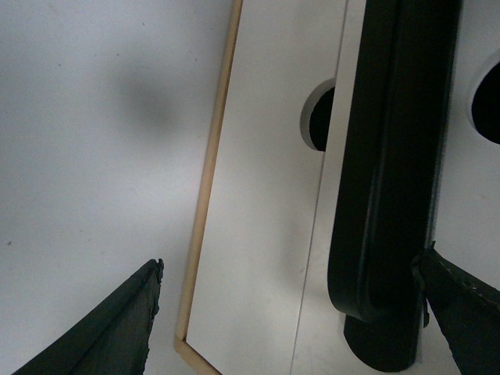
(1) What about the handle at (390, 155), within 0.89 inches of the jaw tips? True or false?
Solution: false
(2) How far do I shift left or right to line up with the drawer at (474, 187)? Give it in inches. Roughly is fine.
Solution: right 3
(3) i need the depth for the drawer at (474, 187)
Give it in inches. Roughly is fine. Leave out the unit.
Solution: 4
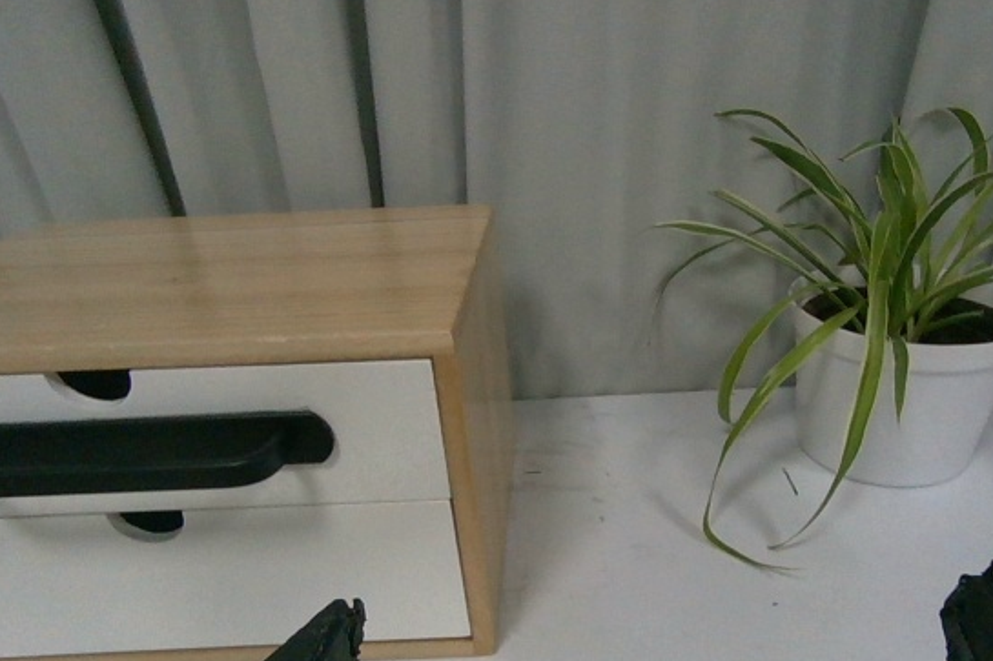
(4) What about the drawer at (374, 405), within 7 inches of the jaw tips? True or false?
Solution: false
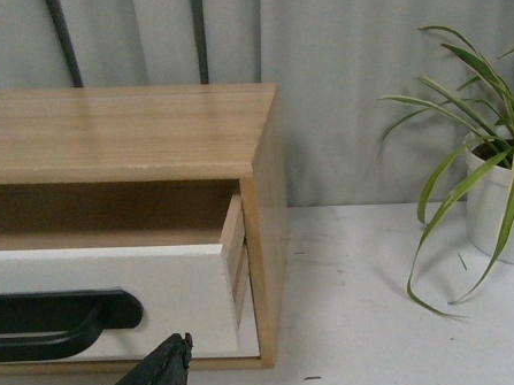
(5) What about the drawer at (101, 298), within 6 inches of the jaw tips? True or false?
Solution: false
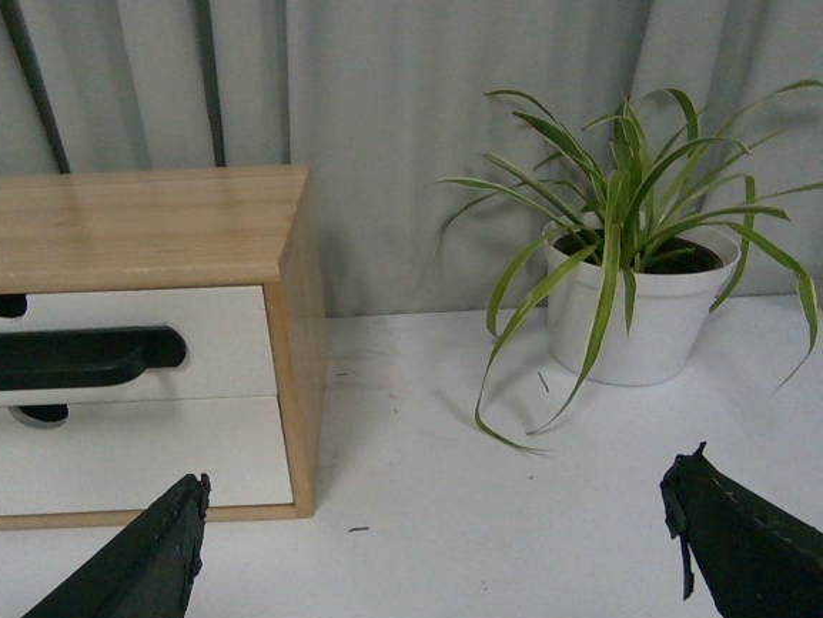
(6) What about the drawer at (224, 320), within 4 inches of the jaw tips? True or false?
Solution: false
